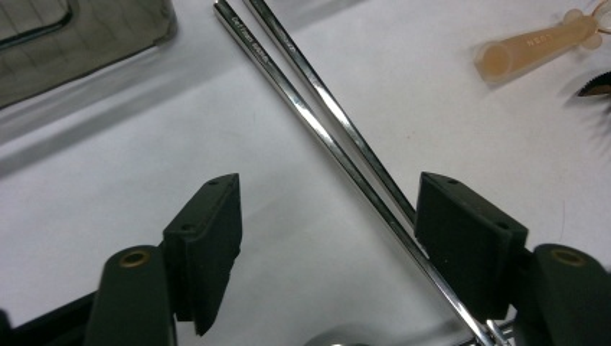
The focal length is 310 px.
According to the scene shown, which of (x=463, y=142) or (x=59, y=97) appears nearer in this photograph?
(x=59, y=97)

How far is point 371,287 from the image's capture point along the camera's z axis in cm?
13.9

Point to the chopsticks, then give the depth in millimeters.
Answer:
(336, 147), 150 millimeters

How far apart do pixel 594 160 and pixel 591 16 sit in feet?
0.323

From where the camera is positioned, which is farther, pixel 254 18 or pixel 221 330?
pixel 254 18

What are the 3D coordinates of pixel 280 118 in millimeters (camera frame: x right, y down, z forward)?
(-12, -26, 148)

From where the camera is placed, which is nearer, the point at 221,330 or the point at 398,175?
the point at 221,330

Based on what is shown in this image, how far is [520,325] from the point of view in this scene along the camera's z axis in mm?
64

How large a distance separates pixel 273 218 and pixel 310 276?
0.030m

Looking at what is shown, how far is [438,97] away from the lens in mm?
166

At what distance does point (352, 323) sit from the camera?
0.440ft

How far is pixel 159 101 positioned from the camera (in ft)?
0.455

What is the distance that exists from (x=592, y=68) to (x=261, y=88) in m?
0.203

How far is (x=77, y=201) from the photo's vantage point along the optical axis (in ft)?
0.406

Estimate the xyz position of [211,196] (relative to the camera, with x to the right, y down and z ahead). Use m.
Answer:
(-0.025, 0.006, 0.083)

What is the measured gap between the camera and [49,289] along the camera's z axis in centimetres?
11.6

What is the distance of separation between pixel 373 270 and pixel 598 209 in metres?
0.135

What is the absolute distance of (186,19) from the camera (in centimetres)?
14.9
